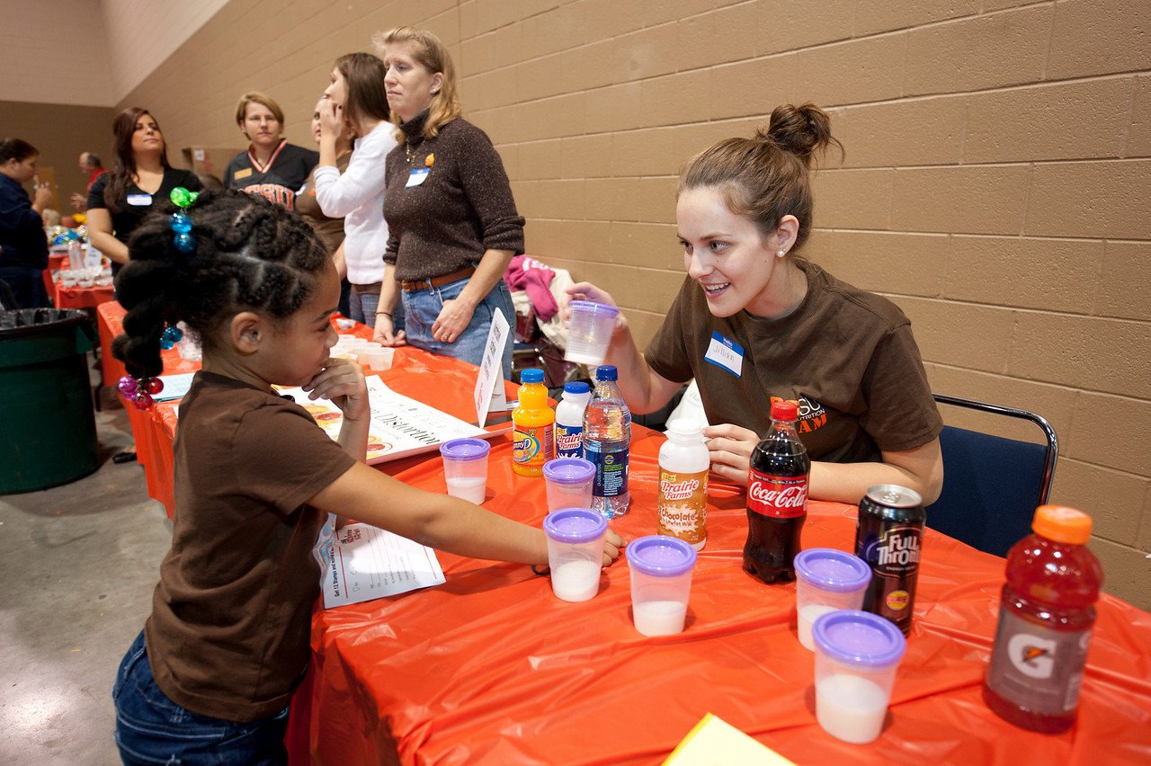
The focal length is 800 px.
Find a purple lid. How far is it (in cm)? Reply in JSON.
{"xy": [859, 638], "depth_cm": 73.0}
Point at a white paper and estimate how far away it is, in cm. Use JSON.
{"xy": [393, 421], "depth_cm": 151.9}
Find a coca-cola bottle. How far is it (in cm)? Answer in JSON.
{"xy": [776, 498], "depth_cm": 91.7}
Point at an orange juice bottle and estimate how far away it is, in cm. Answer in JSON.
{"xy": [532, 425], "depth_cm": 126.4}
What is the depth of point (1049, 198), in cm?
173.9
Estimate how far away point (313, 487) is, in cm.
88.8
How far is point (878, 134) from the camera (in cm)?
201.5
